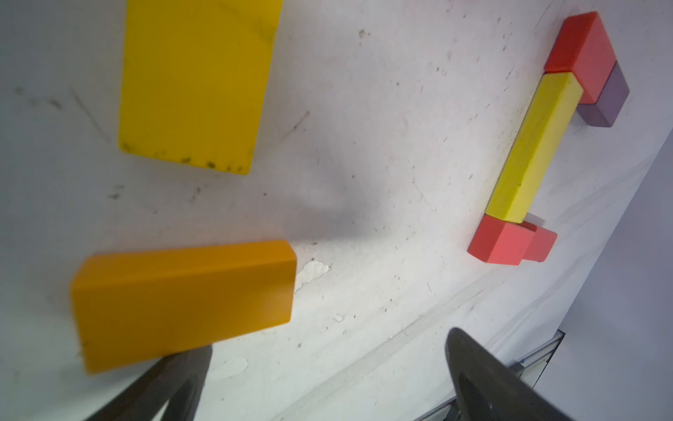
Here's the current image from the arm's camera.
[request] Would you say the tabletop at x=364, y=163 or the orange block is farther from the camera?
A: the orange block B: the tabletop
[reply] B
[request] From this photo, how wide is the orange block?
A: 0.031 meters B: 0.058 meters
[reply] A
